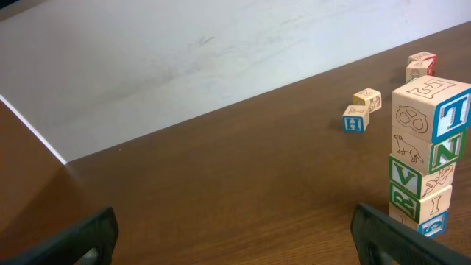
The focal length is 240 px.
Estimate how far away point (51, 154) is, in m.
0.69
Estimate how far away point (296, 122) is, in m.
0.46
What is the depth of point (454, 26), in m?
0.55
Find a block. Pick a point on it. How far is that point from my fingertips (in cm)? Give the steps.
Where the fingertips would meet: pixel (233, 217), depth ≈ 9.5 cm
Block: pixel (430, 100), depth ≈ 14.4 cm
Ahead = object depth - fingertip depth = 14.4 - 9.5 = 4.9 cm
Right of the fingertips ≈ 12.0 cm
Down from the fingertips ≈ -5.4 cm
Total distance = sqrt(ahead^2 + right^2 + down^2) = sqrt(4.9^2 + 12.0^2 + (-5.4)^2) = 14.0 cm
